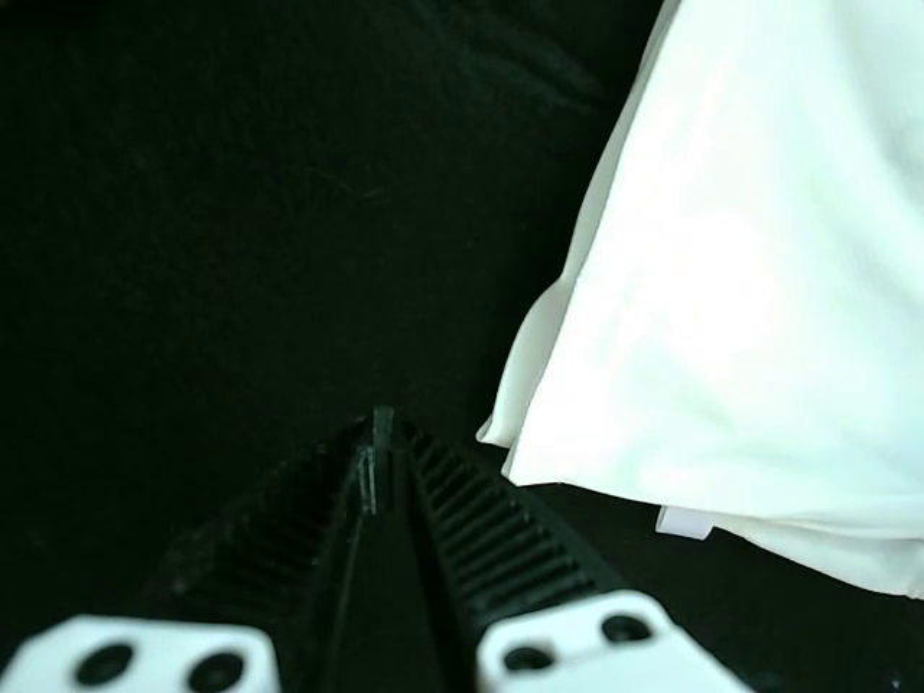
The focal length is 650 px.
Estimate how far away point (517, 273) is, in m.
0.169
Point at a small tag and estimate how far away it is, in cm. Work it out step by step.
Pixel: (686, 524)
Edges: (656, 518), (712, 527)
Span in pixels = √((712 − 656)² + (527 − 518)²) = 57 px
Physical span ≈ 1.5 cm
Depth = focal length × physical span / span in pixels = 650 × 1.5 / 57 = 17.1 cm
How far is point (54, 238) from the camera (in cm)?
16.6
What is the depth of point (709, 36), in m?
0.150
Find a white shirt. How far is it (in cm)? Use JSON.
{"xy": [722, 289], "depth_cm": 16.8}
